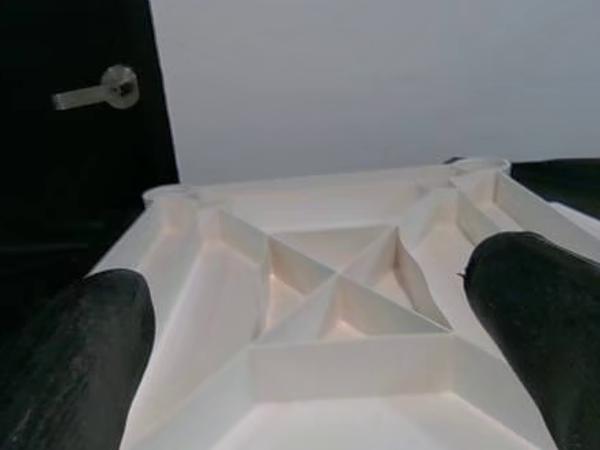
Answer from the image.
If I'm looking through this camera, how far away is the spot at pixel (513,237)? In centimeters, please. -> 9.7 cm
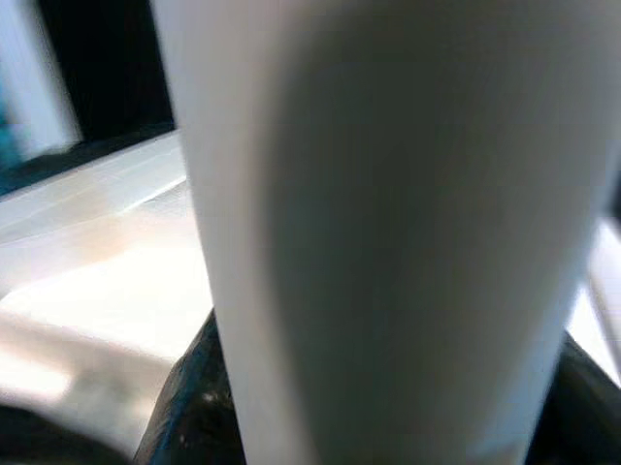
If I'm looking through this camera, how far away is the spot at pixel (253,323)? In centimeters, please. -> 6.5 cm
